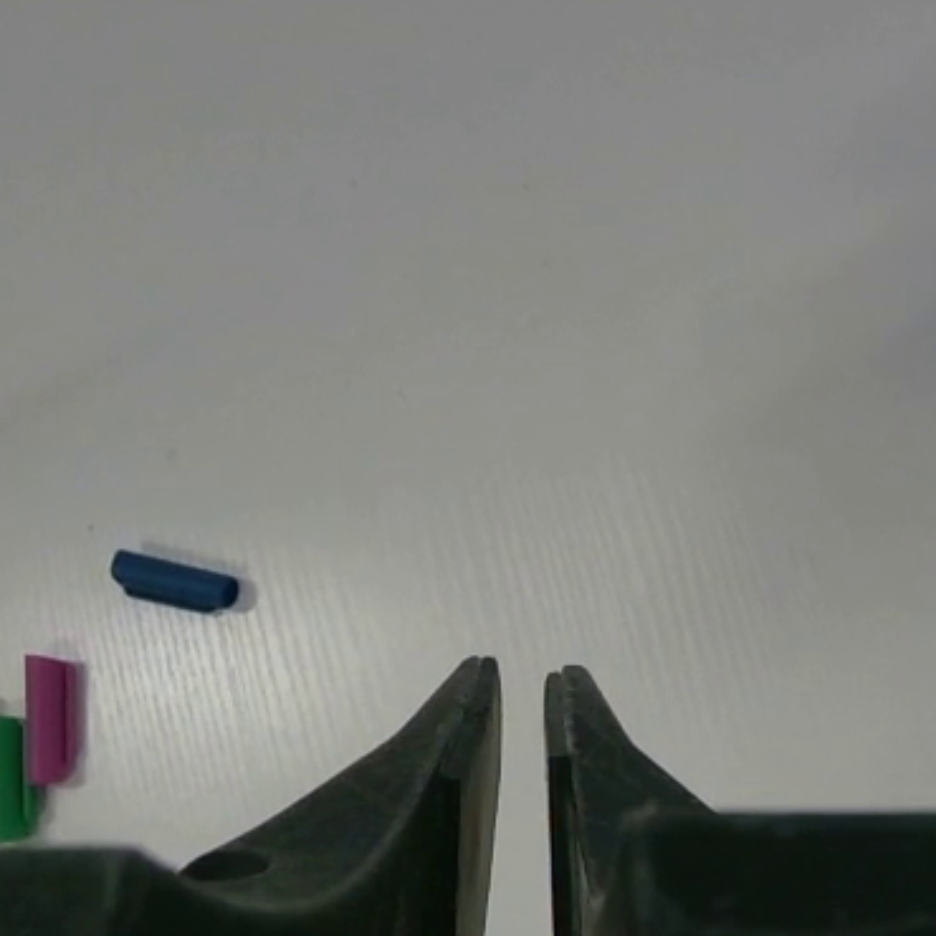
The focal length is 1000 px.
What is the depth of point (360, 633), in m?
0.31
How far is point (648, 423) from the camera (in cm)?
30.2
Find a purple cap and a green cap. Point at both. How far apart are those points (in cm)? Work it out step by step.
Purple cap: at (49, 681), depth ≈ 31.8 cm
Green cap: at (16, 798), depth ≈ 31.6 cm
Offset in the image plane ≈ 3.8 cm
Depth offset = 31.8 - 31.6 = 0.2 cm
Straight-line distance = sqrt(offset in the image plane^2 + depth offset^2) = sqrt(3.8^2 + 0.2^2) = 3.8 cm
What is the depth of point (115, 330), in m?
0.35
